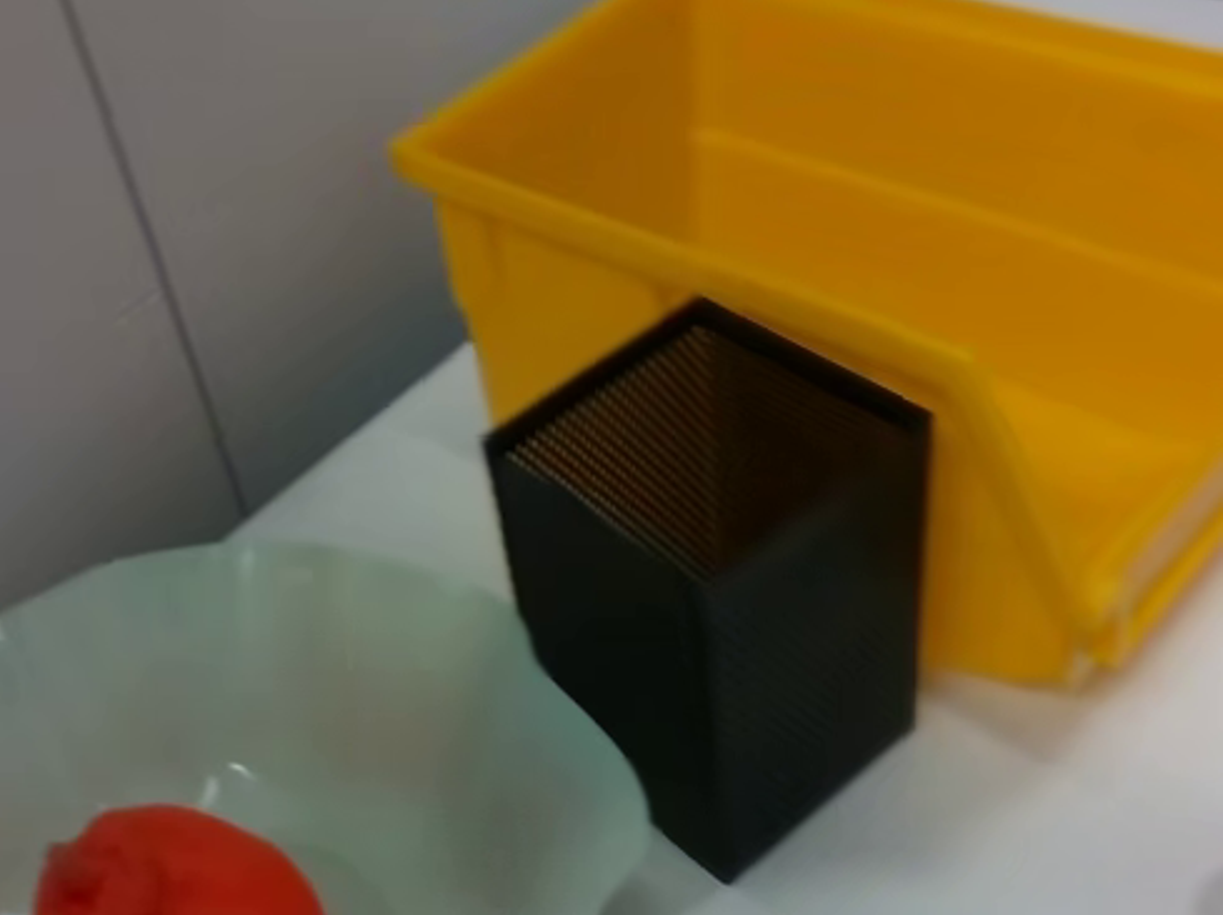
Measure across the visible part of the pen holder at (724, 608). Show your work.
Actual size ≈ 12.7 cm
Edges: (603, 360), (885, 749)
Apparent size = √((885 - 603)² + (749 - 360)²) = 480 px
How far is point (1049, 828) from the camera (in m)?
0.378
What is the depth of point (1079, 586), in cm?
34.8
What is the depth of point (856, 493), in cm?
32.8
